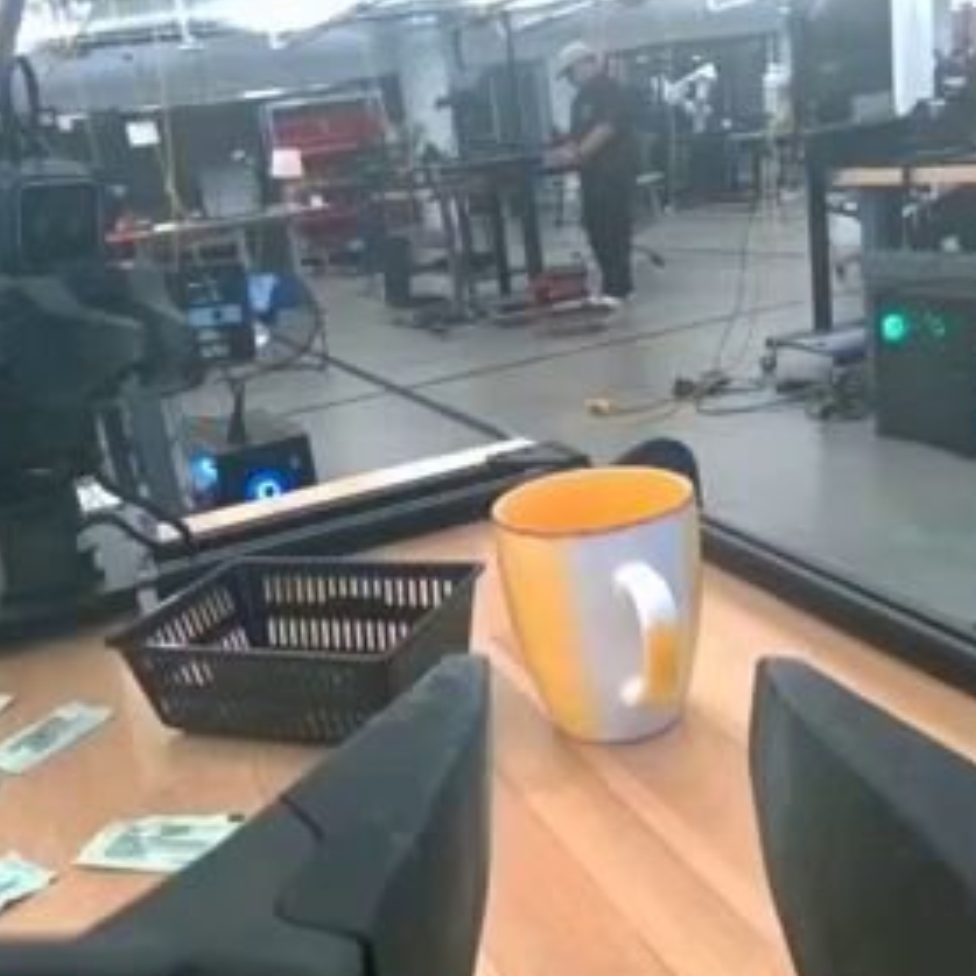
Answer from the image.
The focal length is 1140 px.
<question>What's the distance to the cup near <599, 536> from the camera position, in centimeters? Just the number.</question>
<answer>44.7</answer>
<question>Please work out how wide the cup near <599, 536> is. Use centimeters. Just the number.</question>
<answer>7.9</answer>
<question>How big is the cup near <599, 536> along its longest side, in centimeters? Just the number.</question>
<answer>12.3</answer>
